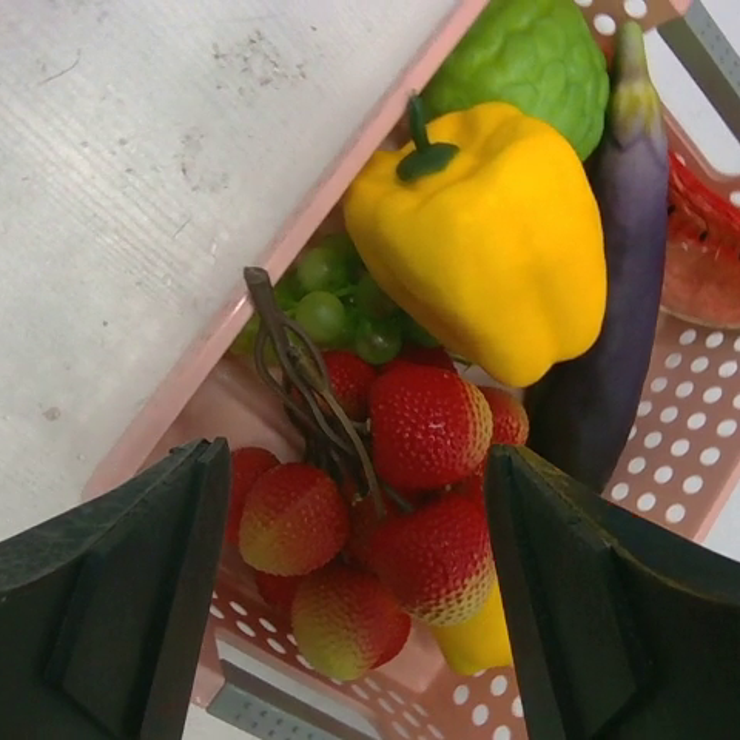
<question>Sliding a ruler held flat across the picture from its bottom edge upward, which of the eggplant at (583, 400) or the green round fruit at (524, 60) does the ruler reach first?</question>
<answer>the eggplant</answer>
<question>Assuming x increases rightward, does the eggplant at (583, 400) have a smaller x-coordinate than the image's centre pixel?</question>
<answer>no</answer>
